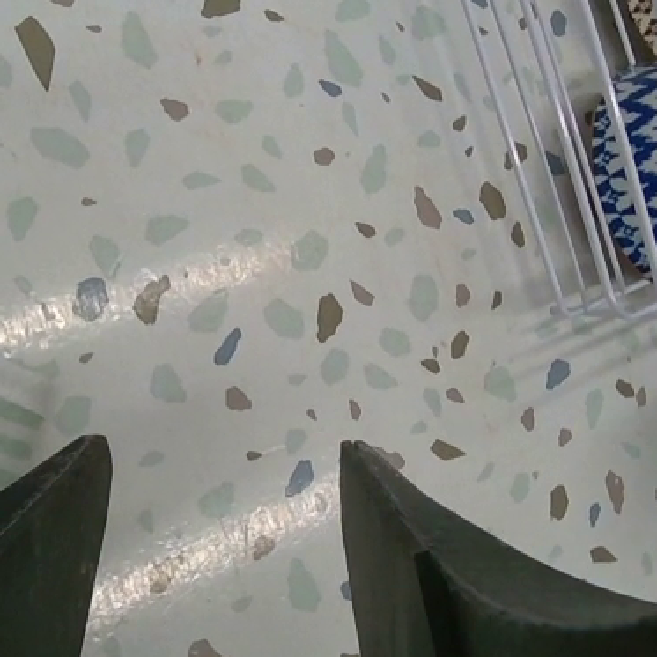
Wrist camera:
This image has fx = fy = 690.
Q1. If you cut the photo in half but wanted to keep the part of the dish rack at x=573, y=268, which half would you keep, left or right?
[a] right
[b] left
A1. a

Q2. Would a small pan to the left move the dish rack at x=573, y=268 closer to the edge of the picture?
[a] yes
[b] no
A2. a

